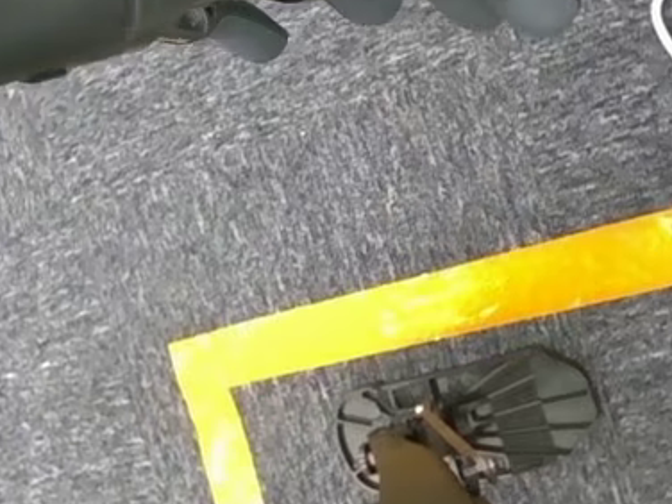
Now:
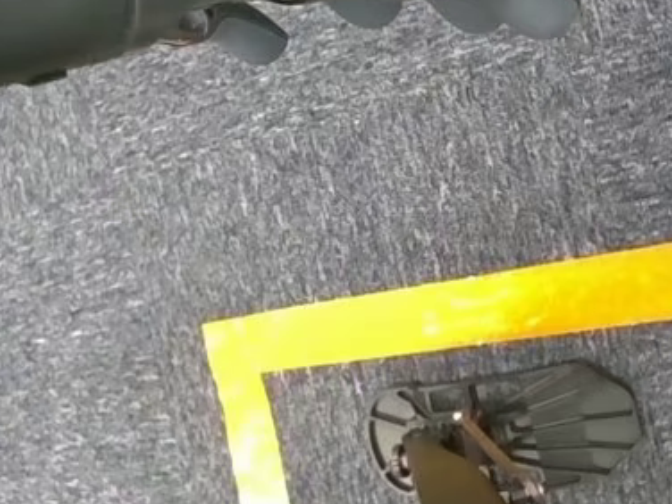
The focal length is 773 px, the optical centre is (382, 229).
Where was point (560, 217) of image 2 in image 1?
[504, 209]
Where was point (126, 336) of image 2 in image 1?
[94, 364]
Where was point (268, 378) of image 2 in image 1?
[237, 391]
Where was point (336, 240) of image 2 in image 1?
[292, 250]
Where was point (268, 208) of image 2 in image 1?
[224, 224]
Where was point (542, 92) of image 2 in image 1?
[477, 90]
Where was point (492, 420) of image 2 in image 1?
[454, 412]
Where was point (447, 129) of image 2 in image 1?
[390, 133]
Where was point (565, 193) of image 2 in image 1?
[507, 186]
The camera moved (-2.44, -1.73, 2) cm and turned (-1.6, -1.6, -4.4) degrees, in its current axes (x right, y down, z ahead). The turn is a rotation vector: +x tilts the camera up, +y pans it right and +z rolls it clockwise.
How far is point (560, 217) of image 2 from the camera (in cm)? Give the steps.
Same point in image 1: (504, 209)
Lens distortion: small
With the camera's turn undone = (504, 209) rotated by (1.6, 1.6, 4.4) degrees = (528, 198)
Disparity in x = 528 - 560 = -32 px
Pixels from centre = 528 - 382 = 146 px
Depth = (focal length * move right - pixels from centre * move ahead) / disparity = (773 * (-2.44) - 146 * 2) / (-32) = (-1886.12 - 292) / (-32) = -2178.12 / (-32) = 68.1 cm
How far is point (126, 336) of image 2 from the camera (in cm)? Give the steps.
Same point in image 1: (94, 364)
Lens distortion: small
With the camera's turn undone = (94, 364) rotated by (1.6, 1.6, 4.4) degrees = (111, 319)
Disparity in y = 319 - 336 = -17 px
Pixels from centre = 319 - 229 = 90 px
Depth = (focal length * move down - pixels from centre * move ahead) / disparity = (773 * (-1.73) - 90 * 2) / (-17) = (-1337.29 - 180) / (-17) = -1517.29 / (-17) = 89.3 cm
